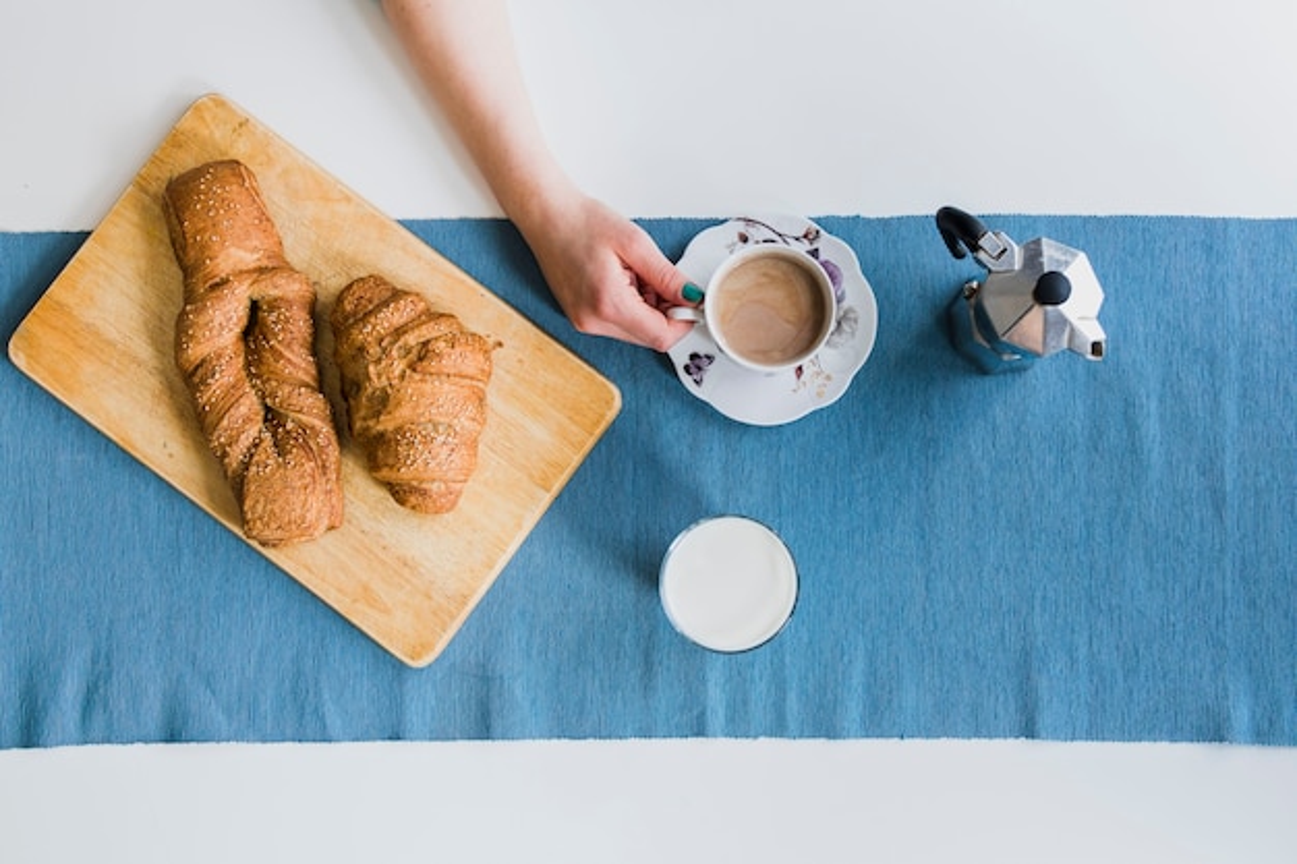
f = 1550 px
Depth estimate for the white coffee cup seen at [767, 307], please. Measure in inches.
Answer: around 38.1 in
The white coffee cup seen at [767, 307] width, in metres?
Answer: around 0.082 m
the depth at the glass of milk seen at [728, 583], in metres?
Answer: around 0.981 m
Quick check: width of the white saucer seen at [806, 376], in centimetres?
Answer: around 13.5 cm
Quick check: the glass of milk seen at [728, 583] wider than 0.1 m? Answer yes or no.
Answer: no
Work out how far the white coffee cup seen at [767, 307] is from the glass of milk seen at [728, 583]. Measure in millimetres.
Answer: around 176 mm
